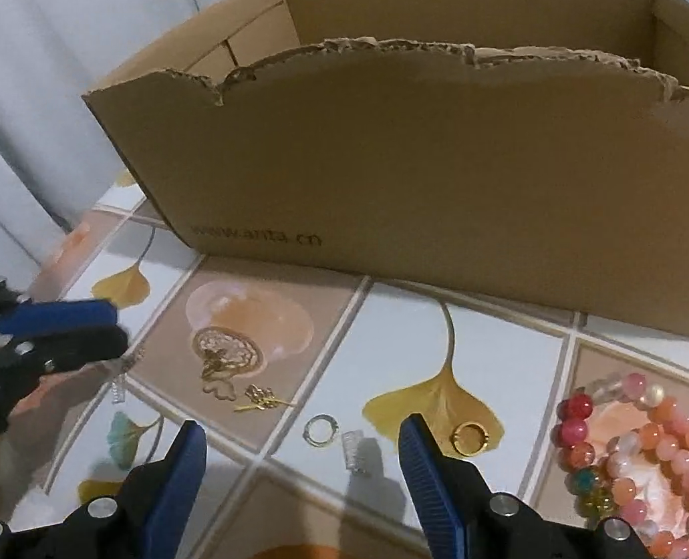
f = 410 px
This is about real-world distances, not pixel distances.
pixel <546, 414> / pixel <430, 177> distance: 9 cm
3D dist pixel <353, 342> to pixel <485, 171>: 9 cm
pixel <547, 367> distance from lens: 14 cm
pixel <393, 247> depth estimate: 17 cm
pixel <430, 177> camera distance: 13 cm
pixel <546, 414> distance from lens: 13 cm
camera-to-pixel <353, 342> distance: 17 cm
